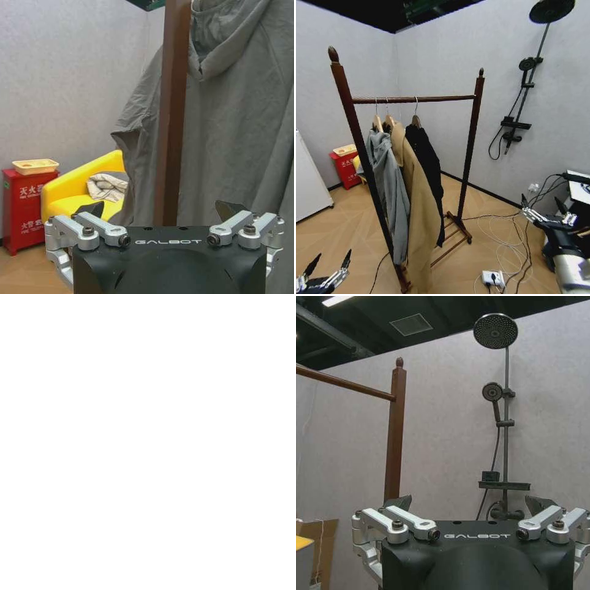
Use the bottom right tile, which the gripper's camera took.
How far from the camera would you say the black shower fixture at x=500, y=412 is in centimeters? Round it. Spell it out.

one hundred forty-nine centimetres

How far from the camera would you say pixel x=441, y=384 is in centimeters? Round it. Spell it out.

one hundred seventy-seven centimetres

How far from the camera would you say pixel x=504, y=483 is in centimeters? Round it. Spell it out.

one hundred twenty-nine centimetres

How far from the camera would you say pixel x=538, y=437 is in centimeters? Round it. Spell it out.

one hundred thirty-six centimetres

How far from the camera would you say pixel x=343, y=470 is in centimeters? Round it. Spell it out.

two hundred fifteen centimetres

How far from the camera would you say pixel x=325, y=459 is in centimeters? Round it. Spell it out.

two hundred twenty-nine centimetres

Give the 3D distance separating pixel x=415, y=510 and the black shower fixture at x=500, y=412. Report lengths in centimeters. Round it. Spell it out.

eighty-nine centimetres

